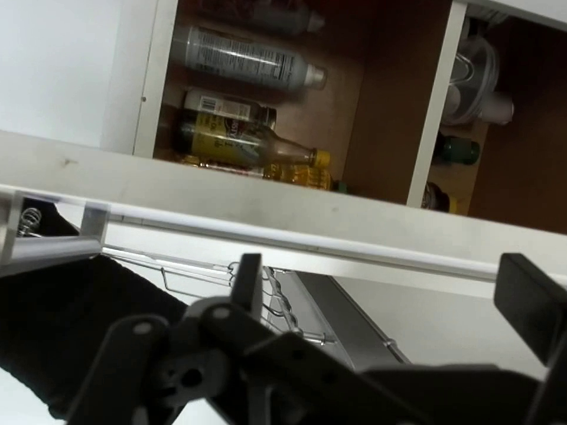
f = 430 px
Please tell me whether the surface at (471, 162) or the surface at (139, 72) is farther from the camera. the surface at (471, 162)
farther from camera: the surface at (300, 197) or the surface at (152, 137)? the surface at (152, 137)
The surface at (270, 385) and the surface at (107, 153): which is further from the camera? the surface at (107, 153)
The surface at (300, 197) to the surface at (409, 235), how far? 4.6 centimetres
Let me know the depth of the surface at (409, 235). 16.8 centimetres
